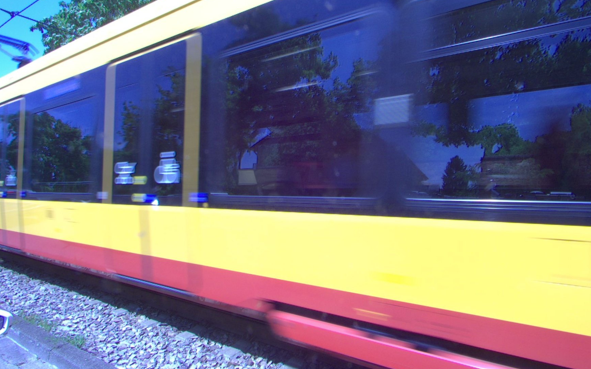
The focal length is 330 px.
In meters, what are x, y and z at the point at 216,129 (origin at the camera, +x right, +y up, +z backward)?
(-0.89, 0.60, -3.80)

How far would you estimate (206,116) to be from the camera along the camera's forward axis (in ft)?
12.3

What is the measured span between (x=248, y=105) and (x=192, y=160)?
2583 millimetres

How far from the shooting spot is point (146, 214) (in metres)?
3.50

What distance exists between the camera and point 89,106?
14.1ft

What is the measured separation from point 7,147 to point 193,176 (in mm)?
4572

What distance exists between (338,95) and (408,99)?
7.99 feet

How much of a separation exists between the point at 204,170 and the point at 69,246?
2382 millimetres

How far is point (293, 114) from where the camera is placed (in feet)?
17.7

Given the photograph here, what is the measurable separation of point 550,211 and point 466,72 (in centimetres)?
84

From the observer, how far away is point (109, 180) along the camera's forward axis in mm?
4422

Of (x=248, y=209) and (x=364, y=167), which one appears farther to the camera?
(x=248, y=209)

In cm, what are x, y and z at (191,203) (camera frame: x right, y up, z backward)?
(-95, -17, -311)

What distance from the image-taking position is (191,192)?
3118 millimetres

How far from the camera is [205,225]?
9.78 ft

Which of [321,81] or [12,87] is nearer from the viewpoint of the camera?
[321,81]

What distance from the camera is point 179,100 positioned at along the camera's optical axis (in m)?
3.21

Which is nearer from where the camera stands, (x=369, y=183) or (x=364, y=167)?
(x=369, y=183)

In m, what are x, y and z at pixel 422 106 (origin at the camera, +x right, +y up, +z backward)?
(1.60, 0.95, -4.15)

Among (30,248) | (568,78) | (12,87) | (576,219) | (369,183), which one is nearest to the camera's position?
(576,219)

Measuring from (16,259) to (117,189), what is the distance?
17.2 ft

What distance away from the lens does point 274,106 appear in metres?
5.30

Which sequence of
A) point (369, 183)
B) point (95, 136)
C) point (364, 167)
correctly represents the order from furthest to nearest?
point (95, 136)
point (364, 167)
point (369, 183)
